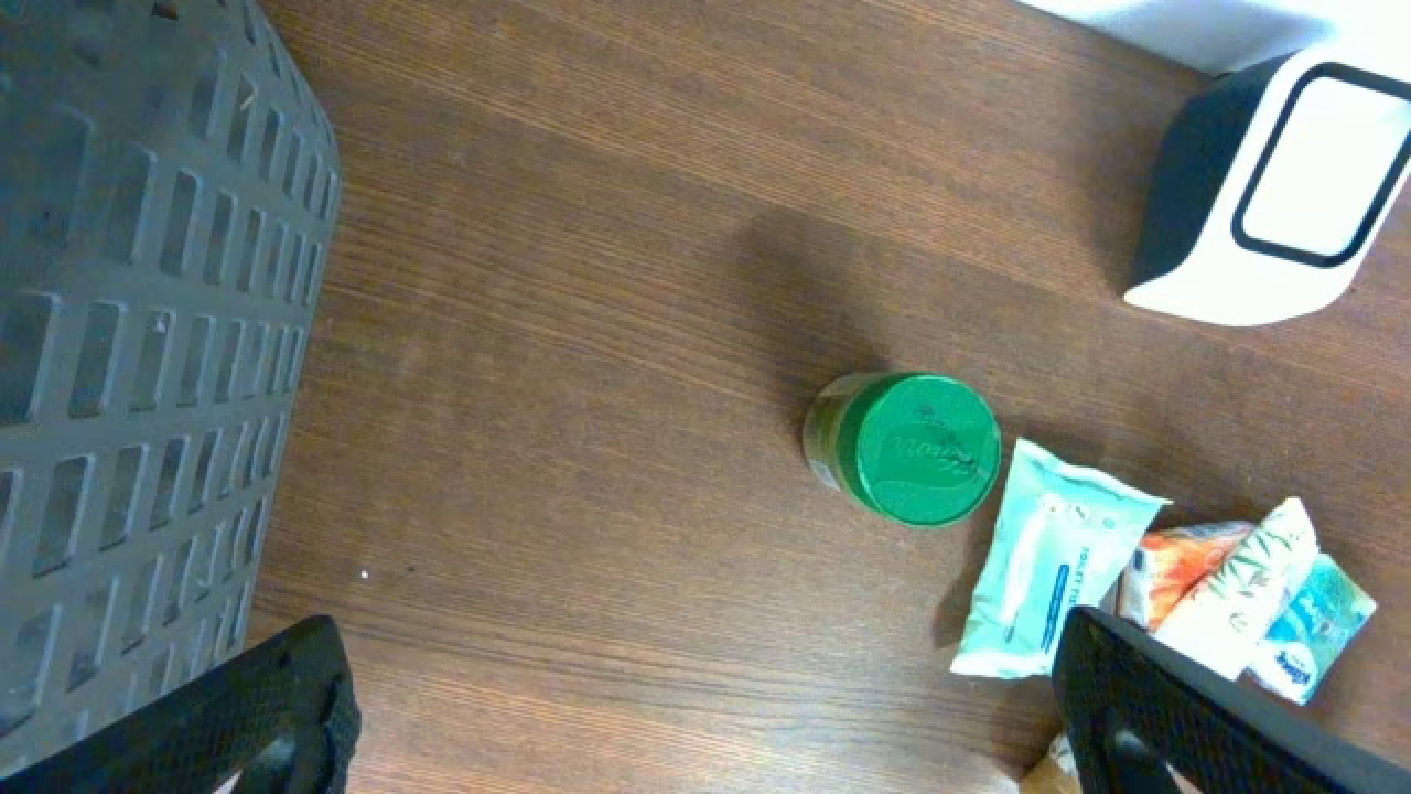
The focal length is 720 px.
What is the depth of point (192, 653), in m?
0.26
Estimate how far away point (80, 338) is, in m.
0.16
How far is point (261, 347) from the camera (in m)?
0.27
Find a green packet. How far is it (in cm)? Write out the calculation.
Pixel: (1074, 517)
Edge pixels: (1005, 677), (1093, 470)
Size in pixels = sqrt((1093 - 1005)^2 + (677 - 470)^2) = 225 px
Physical size ≈ 12.2 cm
Distance = focal length * physical size / size in pixels = 720 * 12.2 / 225 = 39.0 cm
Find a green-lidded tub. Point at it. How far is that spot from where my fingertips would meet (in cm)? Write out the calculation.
Where the fingertips would meet: at (700, 651), depth ≈ 9.5 cm
Green-lidded tub: at (898, 426), depth ≈ 29.7 cm
Ahead = object depth - fingertip depth = 29.7 - 9.5 = 20.2 cm
Right of the fingertips ≈ 8.0 cm
Down from the fingertips ≈ -2.2 cm
Total distance = sqrt(ahead^2 + right^2 + down^2) = sqrt(20.2^2 + 8.0^2 + (-2.2)^2) = 21.8 cm
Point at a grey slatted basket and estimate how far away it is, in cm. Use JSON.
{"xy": [168, 151], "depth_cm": 17.7}
